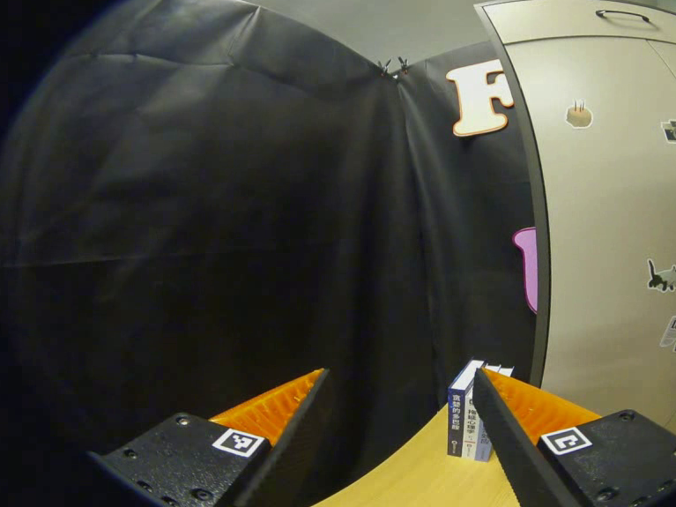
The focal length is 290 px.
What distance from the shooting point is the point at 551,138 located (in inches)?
9.32

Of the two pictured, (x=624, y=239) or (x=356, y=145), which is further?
(x=356, y=145)

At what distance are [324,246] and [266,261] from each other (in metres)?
0.150

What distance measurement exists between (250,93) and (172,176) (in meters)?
0.228

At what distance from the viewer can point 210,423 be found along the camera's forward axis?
7.7cm

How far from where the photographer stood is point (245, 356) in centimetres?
43.7

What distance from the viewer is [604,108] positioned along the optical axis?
174 millimetres

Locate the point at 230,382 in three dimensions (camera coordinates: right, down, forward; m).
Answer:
(-0.193, 0.239, 0.407)

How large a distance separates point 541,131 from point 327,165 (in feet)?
1.448

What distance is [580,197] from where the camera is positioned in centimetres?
22.3

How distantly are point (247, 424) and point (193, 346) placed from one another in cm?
34.8

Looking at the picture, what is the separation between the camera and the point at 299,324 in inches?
21.10

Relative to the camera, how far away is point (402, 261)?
81.0cm

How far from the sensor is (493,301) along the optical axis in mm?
750

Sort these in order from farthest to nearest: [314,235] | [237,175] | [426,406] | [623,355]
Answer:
1. [426,406]
2. [314,235]
3. [237,175]
4. [623,355]

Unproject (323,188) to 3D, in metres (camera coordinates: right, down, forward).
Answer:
(-0.036, -0.156, 0.585)

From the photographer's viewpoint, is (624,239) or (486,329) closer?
(624,239)

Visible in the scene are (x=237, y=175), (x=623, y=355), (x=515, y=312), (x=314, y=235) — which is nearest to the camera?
(x=623, y=355)

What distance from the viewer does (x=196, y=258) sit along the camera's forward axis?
385 mm

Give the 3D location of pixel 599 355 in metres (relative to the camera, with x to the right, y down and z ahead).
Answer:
(0.313, 0.152, 0.213)

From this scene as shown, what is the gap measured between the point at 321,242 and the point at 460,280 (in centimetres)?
49.0

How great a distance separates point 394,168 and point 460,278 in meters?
0.439

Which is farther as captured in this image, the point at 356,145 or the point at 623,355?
the point at 356,145
